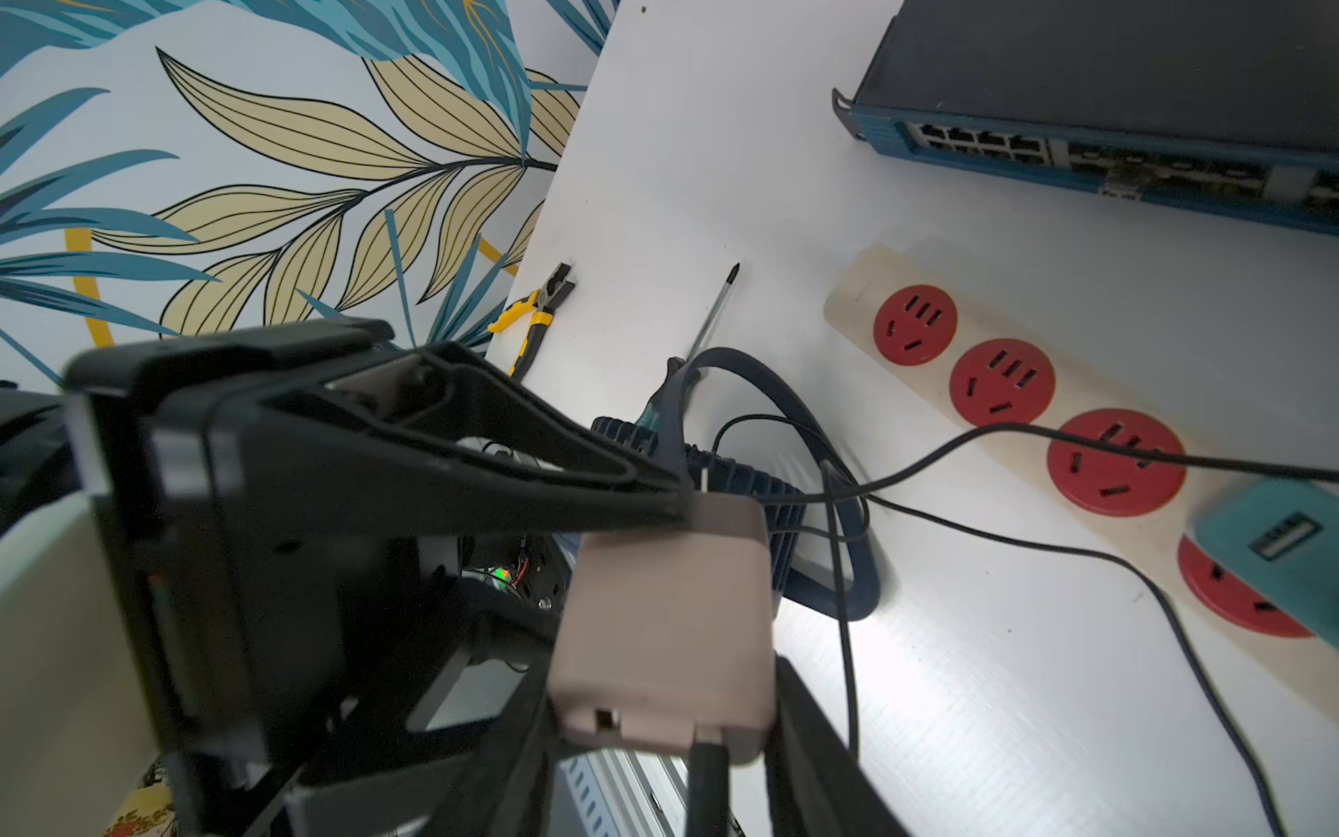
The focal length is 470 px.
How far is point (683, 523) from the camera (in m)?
0.10
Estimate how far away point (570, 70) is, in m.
0.59
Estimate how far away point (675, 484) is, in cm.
10.3
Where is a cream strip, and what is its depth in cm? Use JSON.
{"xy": [863, 287], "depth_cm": 24.9}
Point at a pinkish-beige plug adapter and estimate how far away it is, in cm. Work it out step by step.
Position in the image: (667, 615)
Endpoints: (564, 608), (771, 635)
Apparent size = √((771 - 564)² + (635 - 608)²) = 209 px
Real size ≈ 3.8 cm
Depth = focal length × real size / apparent size = 470 × 3.8 / 209 = 8.5 cm
